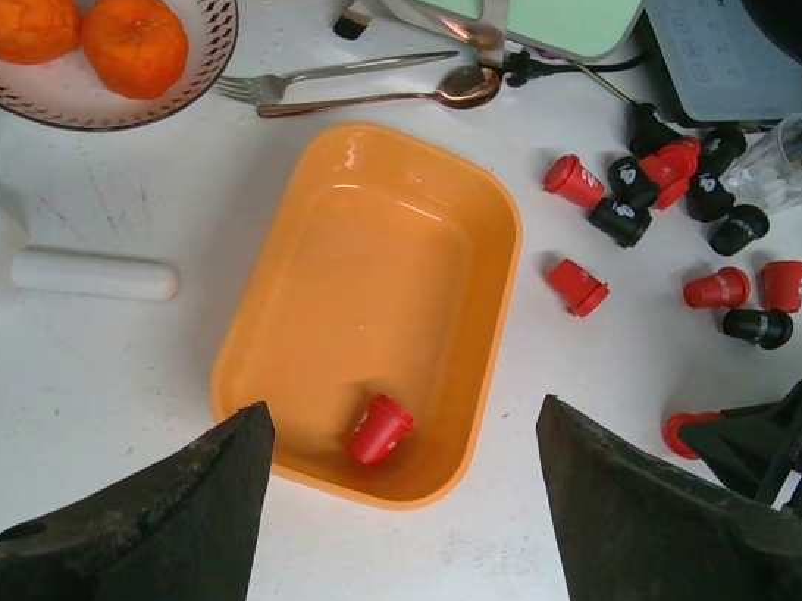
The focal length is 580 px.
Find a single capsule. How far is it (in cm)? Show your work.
Pixel: (379, 428)
Edge pixels: (366, 465), (396, 401)
Apparent size = sqrt((396 - 366)^2 + (465 - 401)^2) = 71 px
True size: about 4.6 cm
Distance from the camera = focal length * true size / apparent size = 580 * 4.6 / 71 = 37.6 cm
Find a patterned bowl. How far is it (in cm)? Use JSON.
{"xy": [209, 38], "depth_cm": 44.1}
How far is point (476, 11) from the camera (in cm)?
46.3
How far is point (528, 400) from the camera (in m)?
0.44
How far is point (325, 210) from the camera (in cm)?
43.9
